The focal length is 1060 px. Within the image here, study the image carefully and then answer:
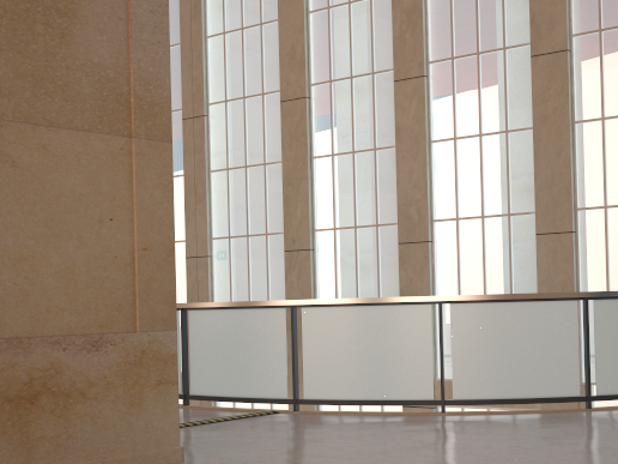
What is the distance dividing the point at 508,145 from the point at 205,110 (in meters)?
8.67

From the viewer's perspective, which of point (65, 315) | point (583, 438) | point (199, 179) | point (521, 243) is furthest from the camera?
point (199, 179)

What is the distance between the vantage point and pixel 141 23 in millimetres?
11670

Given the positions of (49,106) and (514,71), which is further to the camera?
(514,71)

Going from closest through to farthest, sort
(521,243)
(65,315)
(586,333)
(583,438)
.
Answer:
(65,315) < (583,438) < (586,333) < (521,243)

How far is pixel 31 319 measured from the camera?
1036cm

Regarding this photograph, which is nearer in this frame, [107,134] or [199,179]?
[107,134]

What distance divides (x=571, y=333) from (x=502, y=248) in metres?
5.82

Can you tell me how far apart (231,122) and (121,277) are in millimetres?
15413

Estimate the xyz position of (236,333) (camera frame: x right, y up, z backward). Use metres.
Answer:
(-1.18, -1.66, -17.29)

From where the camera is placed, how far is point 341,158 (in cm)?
2406

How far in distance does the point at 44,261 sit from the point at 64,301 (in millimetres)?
446

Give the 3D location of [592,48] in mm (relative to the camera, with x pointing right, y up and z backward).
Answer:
(5412, 3496, -20217)

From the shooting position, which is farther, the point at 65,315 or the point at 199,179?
the point at 199,179

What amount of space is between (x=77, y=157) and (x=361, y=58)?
45.0ft

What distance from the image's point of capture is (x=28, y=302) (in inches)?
407

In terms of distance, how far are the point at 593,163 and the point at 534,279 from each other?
2546 millimetres

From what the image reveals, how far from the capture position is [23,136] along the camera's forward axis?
1044cm

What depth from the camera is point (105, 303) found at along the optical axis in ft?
36.3

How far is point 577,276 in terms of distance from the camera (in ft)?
66.2

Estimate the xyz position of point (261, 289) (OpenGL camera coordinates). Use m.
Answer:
(-1.13, -1.39, -25.50)

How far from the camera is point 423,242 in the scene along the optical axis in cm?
2237

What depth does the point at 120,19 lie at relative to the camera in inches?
452
